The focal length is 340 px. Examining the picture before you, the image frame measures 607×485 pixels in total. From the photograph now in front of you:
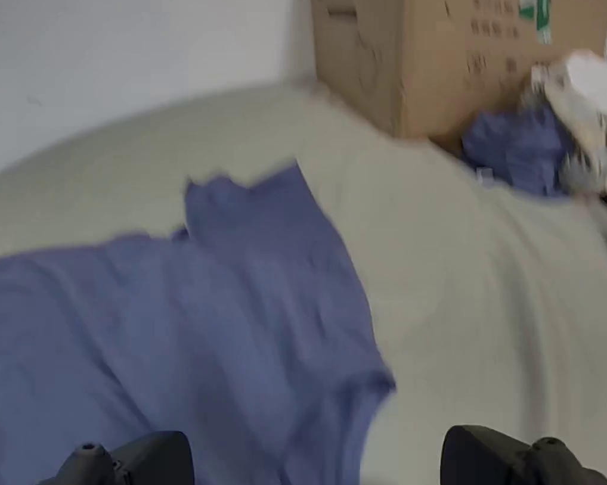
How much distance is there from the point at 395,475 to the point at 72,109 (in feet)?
4.068

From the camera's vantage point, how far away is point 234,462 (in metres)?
0.194

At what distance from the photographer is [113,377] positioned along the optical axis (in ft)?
0.820

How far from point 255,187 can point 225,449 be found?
1.087 ft

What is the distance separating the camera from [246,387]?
0.237m

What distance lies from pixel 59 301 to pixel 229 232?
0.714 ft

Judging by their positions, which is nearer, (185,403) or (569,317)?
(185,403)

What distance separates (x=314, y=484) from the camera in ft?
0.585

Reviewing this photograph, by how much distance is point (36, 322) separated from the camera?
0.993ft

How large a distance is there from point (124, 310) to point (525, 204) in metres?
0.503

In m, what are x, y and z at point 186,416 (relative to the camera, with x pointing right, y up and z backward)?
(-0.089, -0.127, -0.221)

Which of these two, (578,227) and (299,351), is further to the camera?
(578,227)

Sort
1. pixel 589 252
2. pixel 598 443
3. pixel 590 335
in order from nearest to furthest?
pixel 598 443
pixel 590 335
pixel 589 252

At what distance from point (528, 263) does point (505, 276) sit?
0.139 feet

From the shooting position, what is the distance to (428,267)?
321 mm

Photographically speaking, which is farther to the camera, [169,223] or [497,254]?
[169,223]

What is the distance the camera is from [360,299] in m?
0.295

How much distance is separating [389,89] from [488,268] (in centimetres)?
37.8

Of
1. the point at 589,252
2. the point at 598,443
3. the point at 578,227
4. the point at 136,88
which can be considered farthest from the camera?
the point at 136,88

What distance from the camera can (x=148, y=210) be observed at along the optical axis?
1.500 ft

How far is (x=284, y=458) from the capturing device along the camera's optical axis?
0.639 ft

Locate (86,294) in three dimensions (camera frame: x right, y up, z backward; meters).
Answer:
(-0.243, -0.051, -0.327)

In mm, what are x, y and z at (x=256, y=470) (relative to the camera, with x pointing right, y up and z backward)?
(-33, -149, -189)
